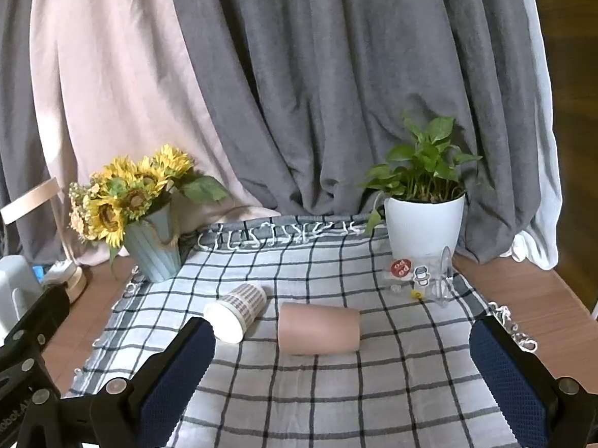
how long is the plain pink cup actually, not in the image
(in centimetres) approx. 10.5 centimetres
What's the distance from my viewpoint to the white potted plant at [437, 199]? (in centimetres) approx. 50.0 centimetres
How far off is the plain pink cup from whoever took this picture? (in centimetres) approx. 38.3 centimetres
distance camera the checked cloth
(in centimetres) approx. 28.6 centimetres
